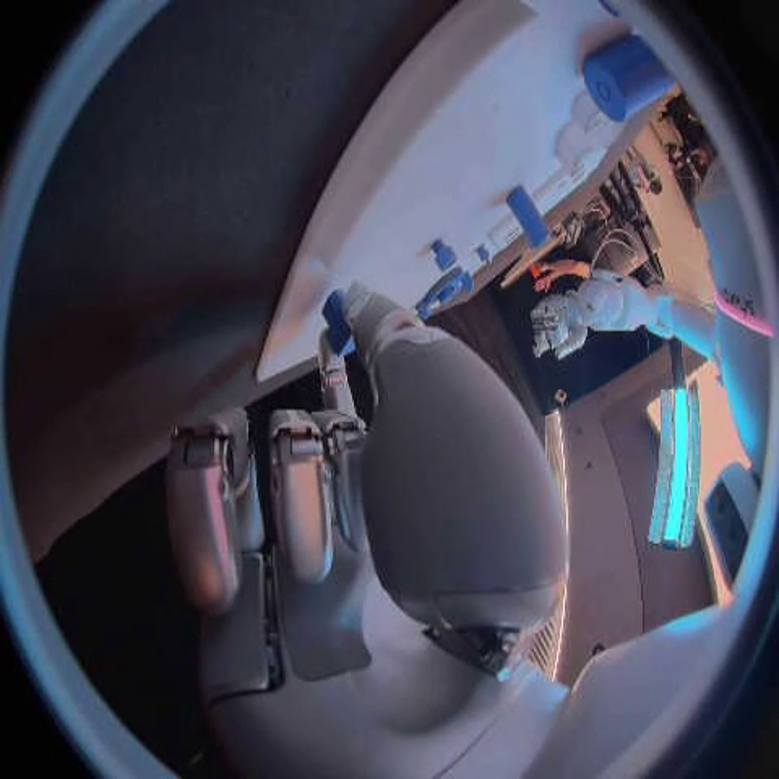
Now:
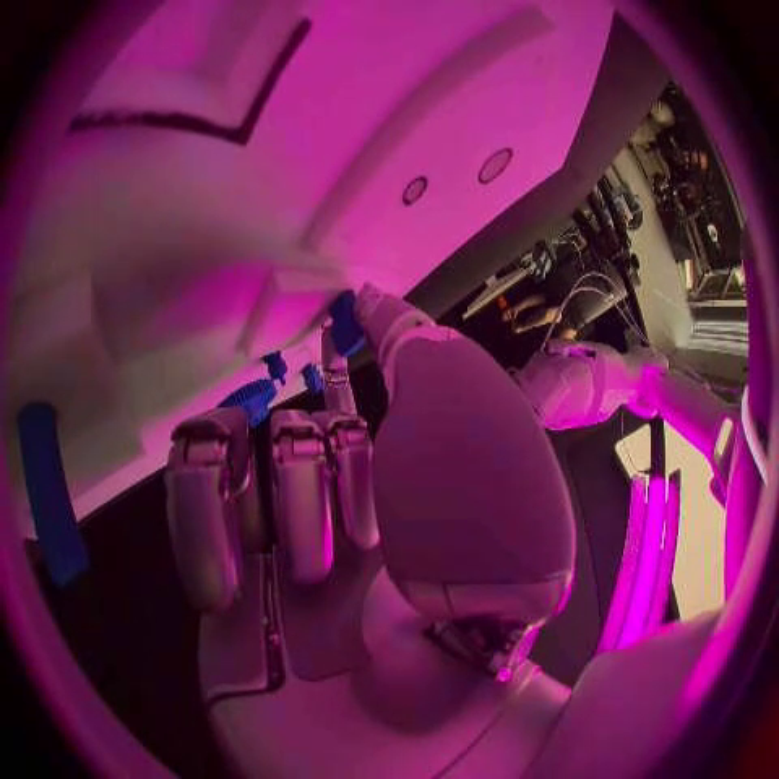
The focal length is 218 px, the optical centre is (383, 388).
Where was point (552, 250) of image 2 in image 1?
[581, 218]
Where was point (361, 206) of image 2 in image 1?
[549, 189]
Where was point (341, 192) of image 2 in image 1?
[547, 183]
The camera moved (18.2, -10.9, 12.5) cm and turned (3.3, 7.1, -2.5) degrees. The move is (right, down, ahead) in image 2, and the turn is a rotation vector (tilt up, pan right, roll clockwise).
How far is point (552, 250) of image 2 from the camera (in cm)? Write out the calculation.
Match in image 1: (581, 218)
Lens distortion: too large to triangulate
Depth ≈ 85.4 cm
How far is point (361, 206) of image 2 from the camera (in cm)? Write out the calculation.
Match in image 1: (549, 189)
Lens distortion: too large to triangulate
Depth ≈ 7.1 cm
